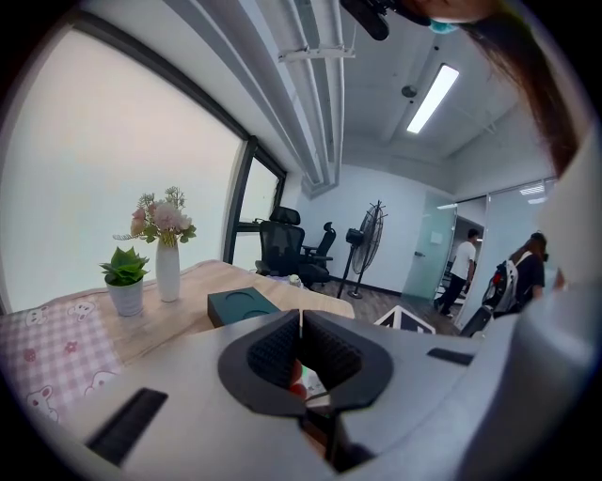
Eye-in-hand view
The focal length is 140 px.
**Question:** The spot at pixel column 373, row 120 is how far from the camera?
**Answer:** 2.12m

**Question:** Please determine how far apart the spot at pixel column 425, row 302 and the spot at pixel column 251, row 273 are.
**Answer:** 3.73m

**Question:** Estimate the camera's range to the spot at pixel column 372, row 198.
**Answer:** 2.69m

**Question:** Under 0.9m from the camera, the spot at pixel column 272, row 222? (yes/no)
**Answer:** no

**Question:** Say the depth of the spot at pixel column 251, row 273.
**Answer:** 0.72m

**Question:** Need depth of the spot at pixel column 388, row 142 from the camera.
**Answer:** 2.46m

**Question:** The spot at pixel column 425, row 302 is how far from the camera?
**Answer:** 2.44m

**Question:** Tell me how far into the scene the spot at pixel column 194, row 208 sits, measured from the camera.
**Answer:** 0.92m

